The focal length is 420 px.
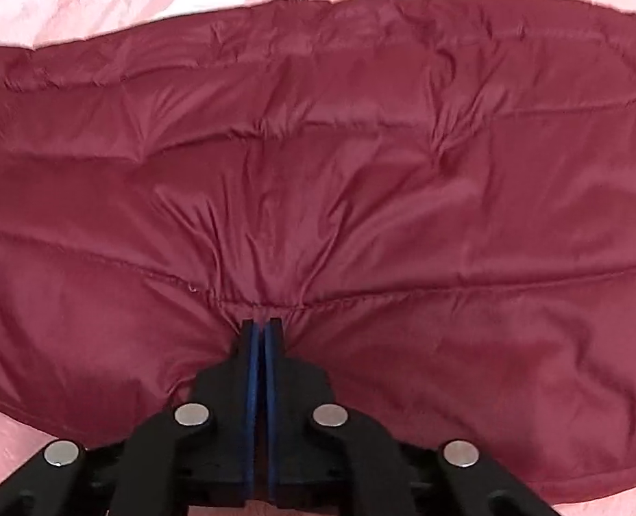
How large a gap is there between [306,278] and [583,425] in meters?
0.103

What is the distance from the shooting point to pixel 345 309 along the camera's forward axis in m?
0.134

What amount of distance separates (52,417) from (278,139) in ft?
0.464

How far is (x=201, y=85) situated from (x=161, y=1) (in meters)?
0.261

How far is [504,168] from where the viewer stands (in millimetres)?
150

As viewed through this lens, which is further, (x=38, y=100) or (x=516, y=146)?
(x=38, y=100)

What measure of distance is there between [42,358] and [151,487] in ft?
0.337

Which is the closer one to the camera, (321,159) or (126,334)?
(126,334)

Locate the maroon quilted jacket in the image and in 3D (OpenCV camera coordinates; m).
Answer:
(330,189), at (0.005, -0.024, 0.150)

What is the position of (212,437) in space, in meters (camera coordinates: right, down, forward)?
(-0.018, 0.034, 0.071)

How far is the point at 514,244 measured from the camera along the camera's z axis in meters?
0.132

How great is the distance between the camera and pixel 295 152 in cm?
16.1

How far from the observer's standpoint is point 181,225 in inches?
5.74

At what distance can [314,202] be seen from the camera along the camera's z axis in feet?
0.486

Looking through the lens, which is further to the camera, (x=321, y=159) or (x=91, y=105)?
(x=91, y=105)

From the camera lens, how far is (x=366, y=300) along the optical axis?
134 mm

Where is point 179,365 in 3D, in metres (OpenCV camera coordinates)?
(-0.042, 0.034, 0.123)

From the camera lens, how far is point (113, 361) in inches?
4.83
